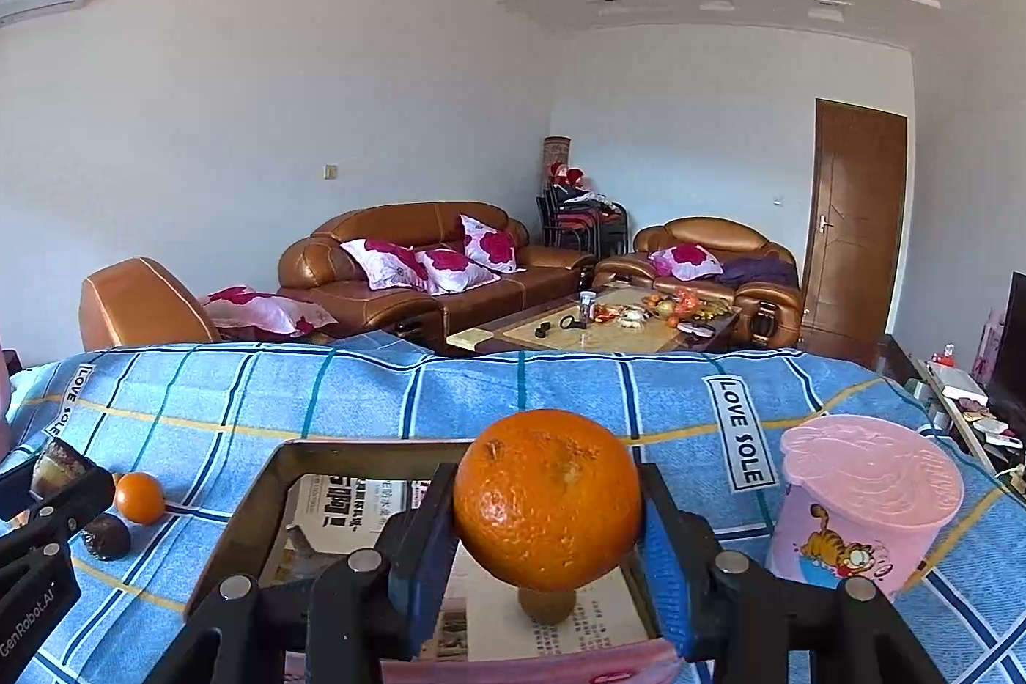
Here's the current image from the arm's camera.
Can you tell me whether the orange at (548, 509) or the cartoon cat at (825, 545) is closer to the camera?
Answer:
The orange
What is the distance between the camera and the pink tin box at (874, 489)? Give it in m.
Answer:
Around 0.153 m
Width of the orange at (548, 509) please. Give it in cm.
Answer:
Around 4.2 cm
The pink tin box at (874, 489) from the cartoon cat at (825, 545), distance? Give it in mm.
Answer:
Around 33 mm
